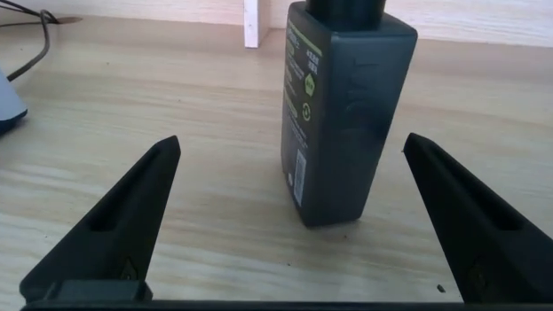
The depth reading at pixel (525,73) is 324 mm.
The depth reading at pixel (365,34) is 96 mm.
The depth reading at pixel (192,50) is 367 mm.
